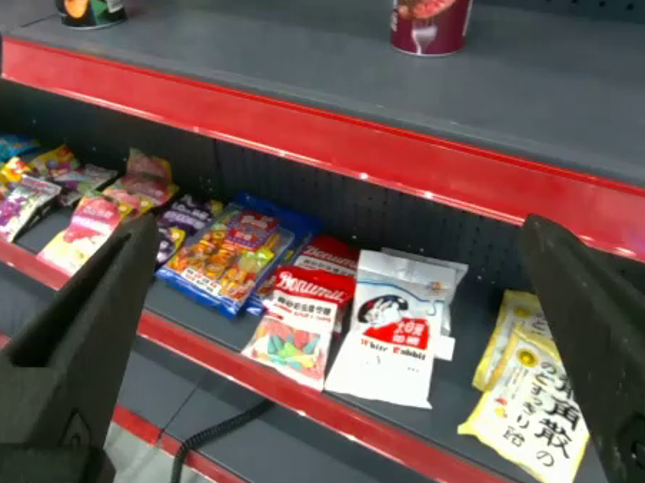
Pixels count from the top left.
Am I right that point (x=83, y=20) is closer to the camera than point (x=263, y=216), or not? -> Yes
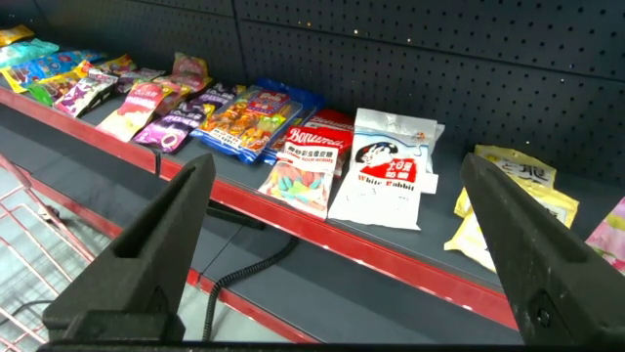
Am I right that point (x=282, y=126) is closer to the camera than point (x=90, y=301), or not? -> No
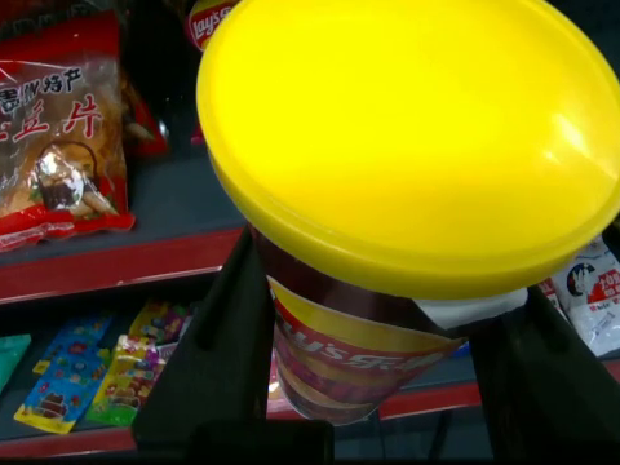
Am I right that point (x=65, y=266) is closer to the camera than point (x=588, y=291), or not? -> Yes
